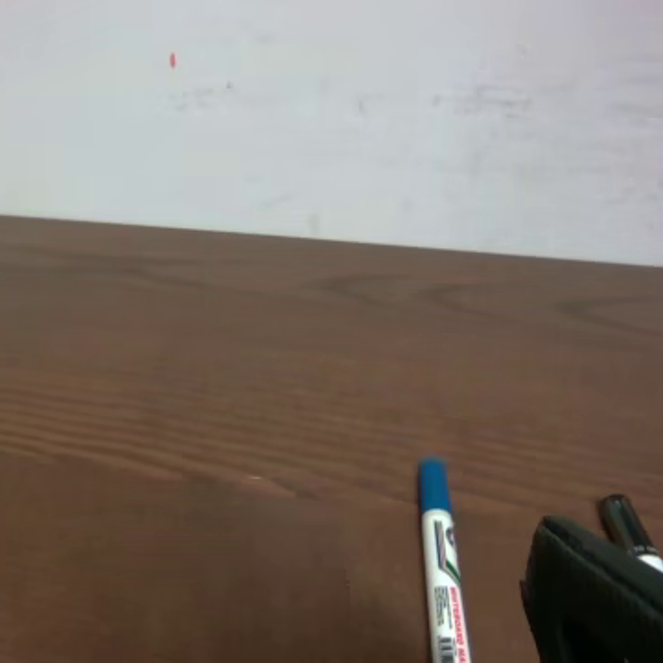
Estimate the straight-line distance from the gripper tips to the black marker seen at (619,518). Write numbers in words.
twenty-eight centimetres
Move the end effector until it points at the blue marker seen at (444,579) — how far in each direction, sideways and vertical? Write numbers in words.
right nine centimetres and down fourteen centimetres
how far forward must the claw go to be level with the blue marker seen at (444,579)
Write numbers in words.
twelve centimetres
